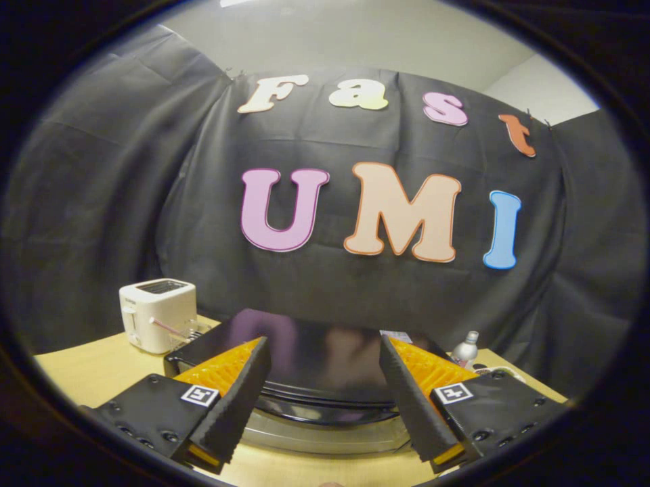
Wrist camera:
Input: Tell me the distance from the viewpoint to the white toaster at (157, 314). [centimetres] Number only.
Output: 33.2
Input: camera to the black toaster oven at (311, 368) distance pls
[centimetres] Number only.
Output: 21.2
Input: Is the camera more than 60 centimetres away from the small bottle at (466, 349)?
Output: No
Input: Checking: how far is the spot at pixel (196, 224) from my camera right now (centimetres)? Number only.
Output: 71.5
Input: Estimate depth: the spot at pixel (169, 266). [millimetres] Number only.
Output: 721
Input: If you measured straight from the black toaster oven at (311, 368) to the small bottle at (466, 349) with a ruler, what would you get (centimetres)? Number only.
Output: 36.2
